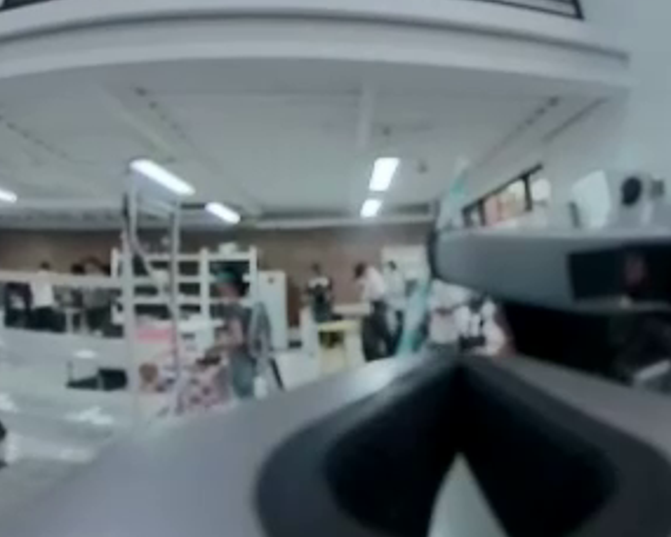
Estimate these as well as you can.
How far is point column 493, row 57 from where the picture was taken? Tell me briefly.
Its depth is about 175 cm.
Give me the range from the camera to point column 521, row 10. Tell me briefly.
Its depth is about 169 cm.
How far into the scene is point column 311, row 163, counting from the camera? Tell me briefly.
The depth is 460 cm.
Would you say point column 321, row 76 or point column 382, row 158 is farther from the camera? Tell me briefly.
Point column 382, row 158 lies farther out.
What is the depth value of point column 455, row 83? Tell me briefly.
Around 196 cm.
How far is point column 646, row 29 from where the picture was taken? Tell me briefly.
Point column 646, row 29 sits about 144 cm away.
